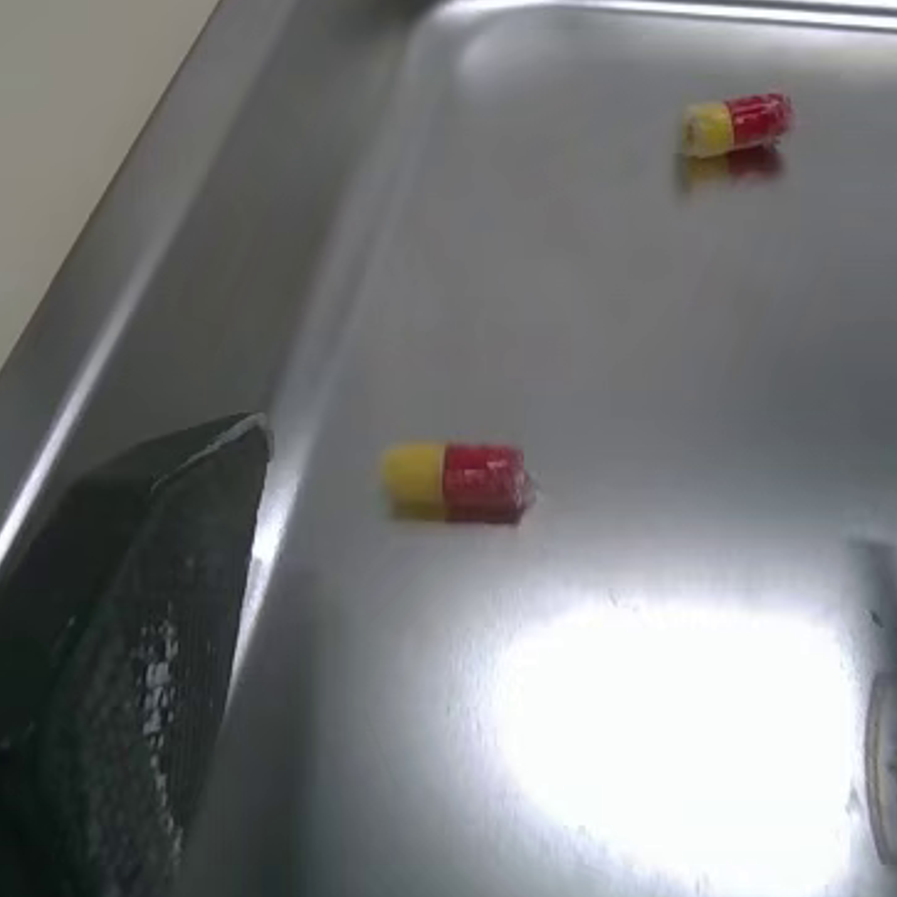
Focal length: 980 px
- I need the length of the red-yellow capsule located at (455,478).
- Approx. 0.019 metres
